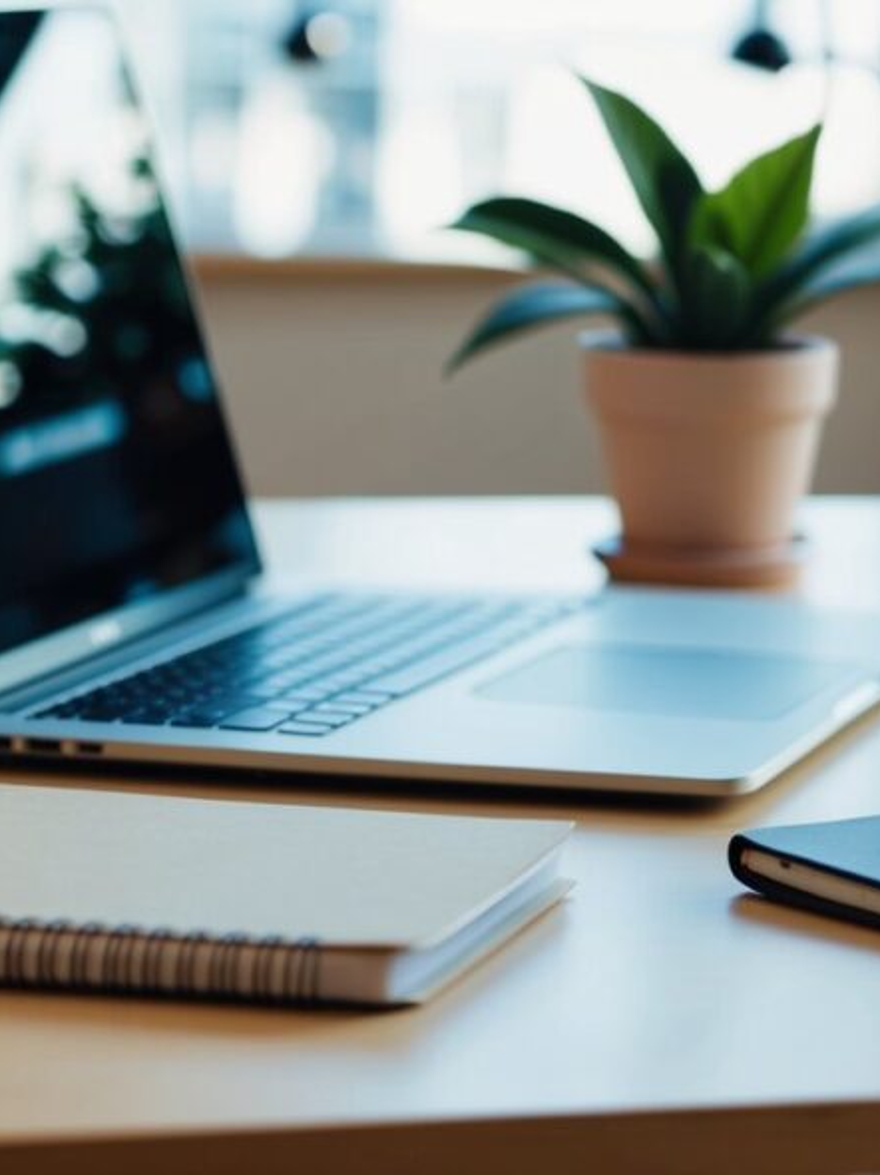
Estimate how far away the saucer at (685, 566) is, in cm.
131.1
